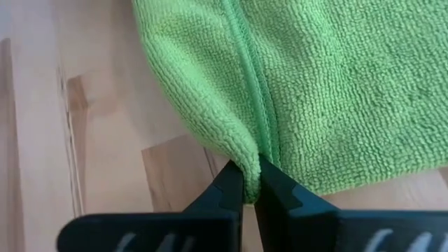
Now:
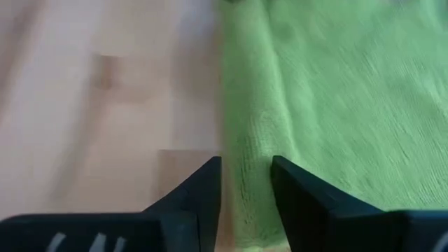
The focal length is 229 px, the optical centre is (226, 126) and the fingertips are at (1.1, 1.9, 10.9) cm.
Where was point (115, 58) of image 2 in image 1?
[79, 77]
